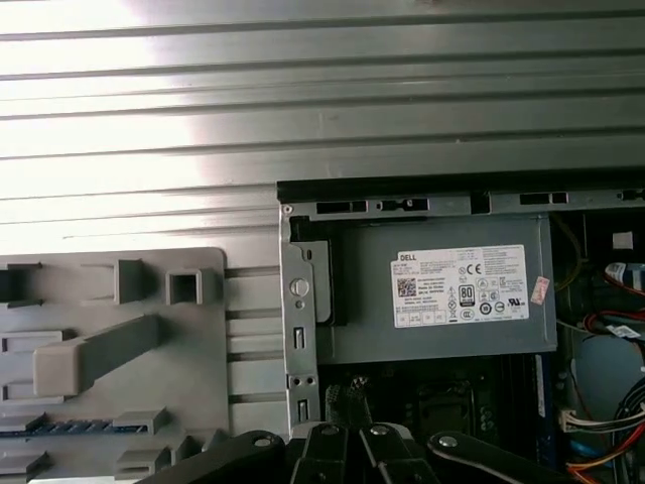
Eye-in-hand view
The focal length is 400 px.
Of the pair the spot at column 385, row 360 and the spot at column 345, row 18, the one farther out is the spot at column 345, row 18.
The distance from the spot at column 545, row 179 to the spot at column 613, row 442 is 256 mm.
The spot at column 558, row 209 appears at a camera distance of 220 mm.
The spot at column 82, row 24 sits 384 mm from the camera.
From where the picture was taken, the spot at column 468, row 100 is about 388 mm away.
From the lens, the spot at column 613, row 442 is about 328 mm away.
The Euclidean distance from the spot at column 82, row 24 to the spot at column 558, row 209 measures 445 mm.
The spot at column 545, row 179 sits 218 mm from the camera.
